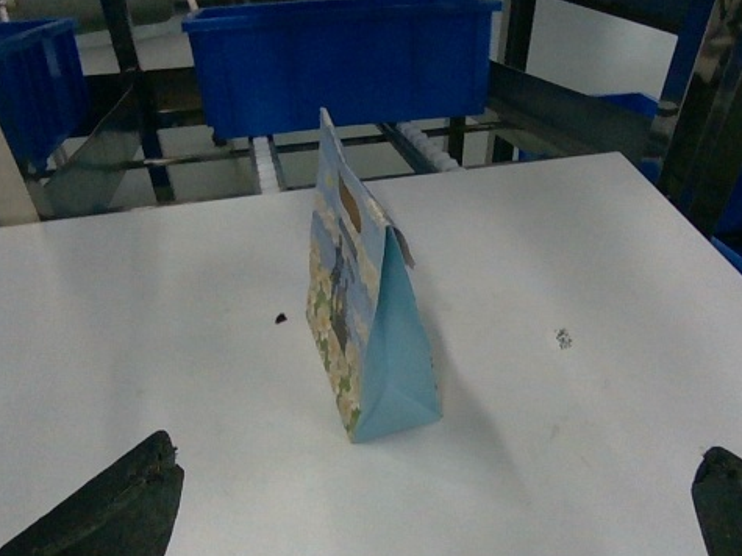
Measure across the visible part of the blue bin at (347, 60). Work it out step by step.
Actual size ≈ 44.1 cm
Edges: (197, 75), (488, 47)
Size in pixels = √((488 − 197)² + (75 − 47)²) = 292 px
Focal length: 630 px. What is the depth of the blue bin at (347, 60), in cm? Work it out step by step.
Depth = focal length × actual size / size in pixels = 630 × 44.1 / 292 = 95.1 cm
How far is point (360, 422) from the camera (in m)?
0.357
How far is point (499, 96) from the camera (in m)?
1.085
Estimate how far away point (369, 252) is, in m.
0.307
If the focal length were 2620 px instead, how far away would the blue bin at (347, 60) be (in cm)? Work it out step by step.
Depth = focal length × actual size / size in pixels = 2620 × 44.1 / 292 = 395.7 cm
